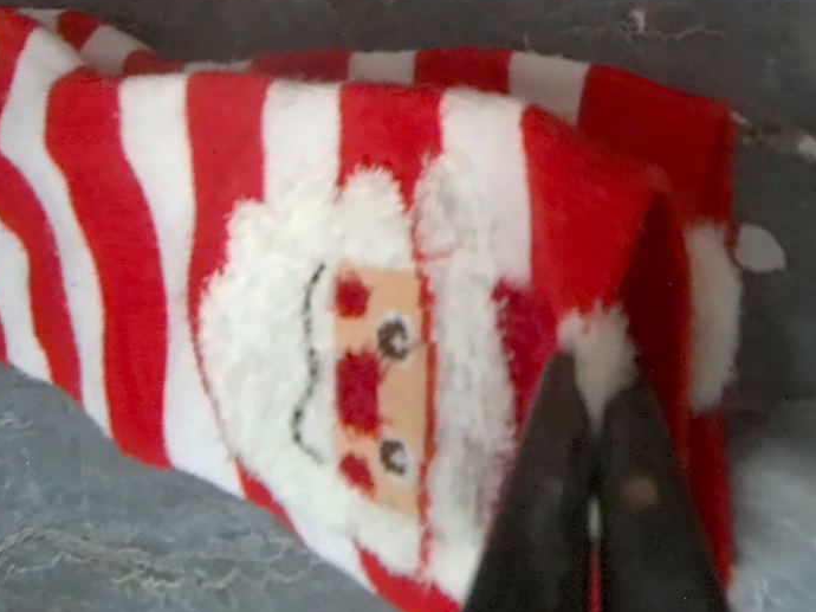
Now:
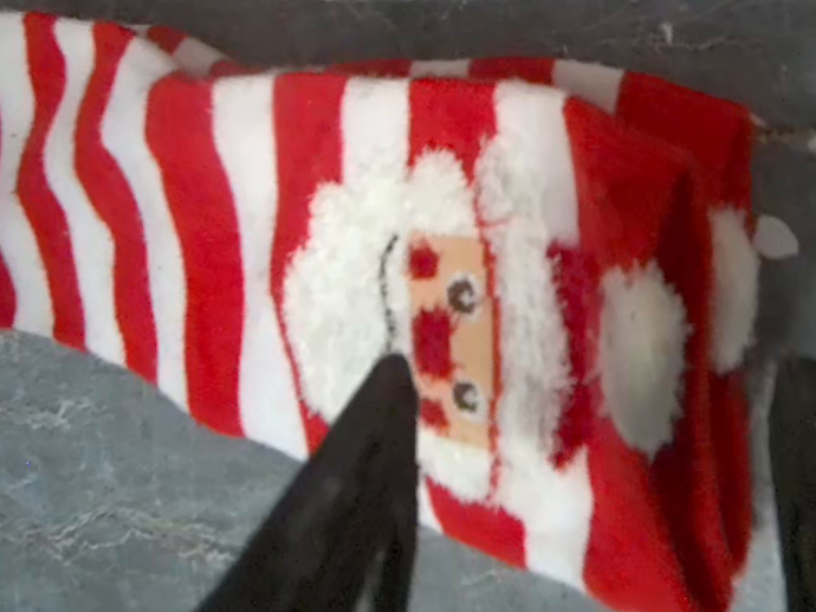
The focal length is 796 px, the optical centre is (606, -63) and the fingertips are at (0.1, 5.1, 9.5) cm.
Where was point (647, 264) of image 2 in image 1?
[610, 307]
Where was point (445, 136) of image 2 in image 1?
[381, 153]
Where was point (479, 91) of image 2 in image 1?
[422, 102]
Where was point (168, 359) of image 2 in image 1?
[90, 381]
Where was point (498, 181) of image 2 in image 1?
[440, 207]
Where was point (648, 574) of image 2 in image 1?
out of view
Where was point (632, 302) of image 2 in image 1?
[589, 351]
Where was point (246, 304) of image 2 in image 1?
[169, 326]
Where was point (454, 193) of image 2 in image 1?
[389, 219]
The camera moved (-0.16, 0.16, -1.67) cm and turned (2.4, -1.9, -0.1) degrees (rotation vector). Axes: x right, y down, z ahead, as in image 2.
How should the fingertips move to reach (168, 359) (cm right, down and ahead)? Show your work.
Match in image 1: (90, 381)
Lens distortion: small
With the camera's turn undone = (90, 381) rotated by (-2.4, 1.9, 0.1) degrees = (114, 415)
Parallax in y = 415 - 359 = 56 px
Pixels from centre = 415 - (-63) = 478 px
Depth = (focal length × move down - pixels from centre × move ahead) / parallax = (796 × 0.16 - 478 × (-1.67)) / 56 = (127.36 - (-798.26)) / 56 = 925.62 / 56 = 16.5 cm
Right of the camera ≈ -9.1 cm
Down from the camera ≈ 8.1 cm
Offset = (right, down, depth) - fingertips = (-9.1, 8.1, 16.5) - (0.1, 5.1, 9.5) = (-9.2, 3.0, 7.0) cm
Between the fingers? no
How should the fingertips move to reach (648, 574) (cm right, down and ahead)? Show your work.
Match in image 1: out of view, so can't triangulate
Depth by eye ≈ 10.7 cm
Right of the camera ≈ 0.6 cm
Down from the camera ≈ 8.0 cm
Offset = (right, down, depth) - fingertips = (0.6, 8.0, 10.7) - (0.1, 5.1, 9.5) = (0.5, 2.9, 1.2) cm
Between the fingers? no
